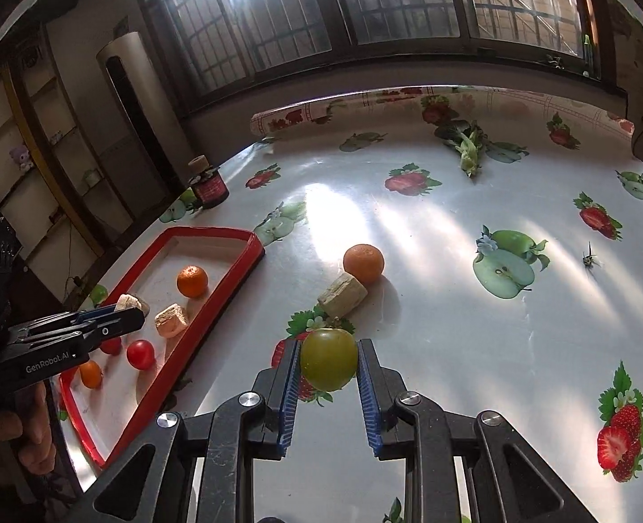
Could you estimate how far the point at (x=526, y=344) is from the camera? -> 154 millimetres.
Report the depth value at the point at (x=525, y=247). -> Around 214 millimetres.
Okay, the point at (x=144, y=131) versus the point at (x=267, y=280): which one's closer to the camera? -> The point at (x=267, y=280) is closer.
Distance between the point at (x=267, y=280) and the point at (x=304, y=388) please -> I'd say 126 millimetres.
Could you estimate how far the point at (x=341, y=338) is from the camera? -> The depth is 112 millimetres.
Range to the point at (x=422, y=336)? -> Close to 189 millimetres.
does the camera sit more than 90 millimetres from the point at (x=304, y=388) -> yep
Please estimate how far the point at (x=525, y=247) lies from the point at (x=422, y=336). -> Approximately 143 millimetres.
